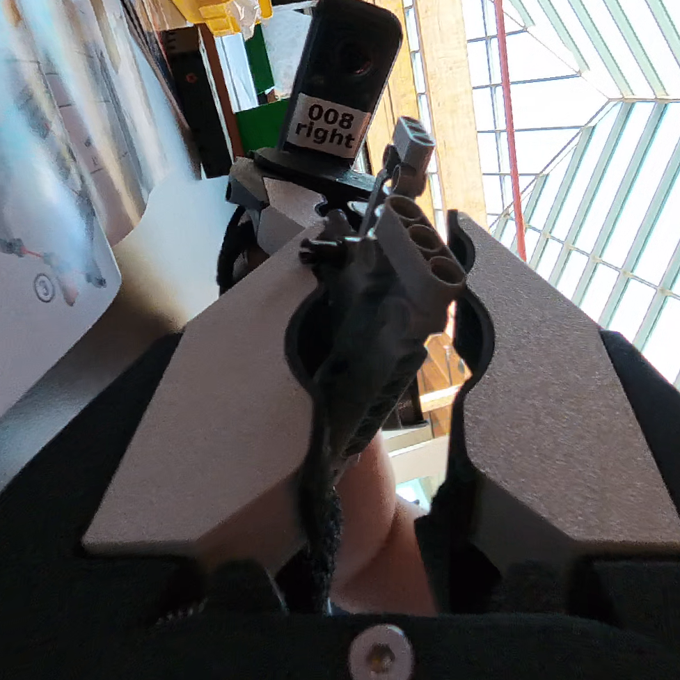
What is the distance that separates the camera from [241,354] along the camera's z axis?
93 millimetres

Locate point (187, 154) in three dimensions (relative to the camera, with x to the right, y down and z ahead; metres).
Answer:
(-0.111, -0.140, 0.413)

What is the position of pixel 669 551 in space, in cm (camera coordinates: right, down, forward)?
(3.7, 2.3, 6.3)

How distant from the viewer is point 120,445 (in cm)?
8.1

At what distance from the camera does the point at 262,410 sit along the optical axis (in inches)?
3.29

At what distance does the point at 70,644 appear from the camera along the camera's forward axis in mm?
62

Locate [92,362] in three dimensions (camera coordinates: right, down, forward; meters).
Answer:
(-0.064, 0.004, 0.157)

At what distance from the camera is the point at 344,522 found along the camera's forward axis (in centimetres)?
37.8

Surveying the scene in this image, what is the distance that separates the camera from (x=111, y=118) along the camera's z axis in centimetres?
19.5

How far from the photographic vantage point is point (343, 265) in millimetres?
121

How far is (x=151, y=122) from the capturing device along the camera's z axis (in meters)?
0.292

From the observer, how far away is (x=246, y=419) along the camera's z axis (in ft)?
0.271
